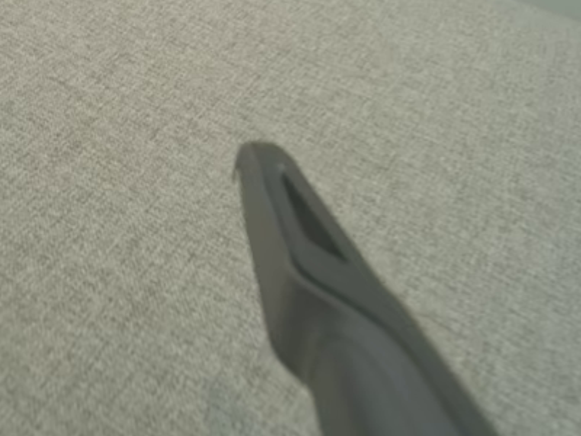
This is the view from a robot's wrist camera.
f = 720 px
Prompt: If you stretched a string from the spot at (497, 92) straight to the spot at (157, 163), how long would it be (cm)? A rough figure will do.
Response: 11 cm.

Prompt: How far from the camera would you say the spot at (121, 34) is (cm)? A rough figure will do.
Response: 20 cm.

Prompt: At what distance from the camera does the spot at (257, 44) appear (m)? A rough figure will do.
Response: 0.22 m.

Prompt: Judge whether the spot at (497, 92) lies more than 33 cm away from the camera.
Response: No.

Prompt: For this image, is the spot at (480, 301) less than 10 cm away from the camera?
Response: No.

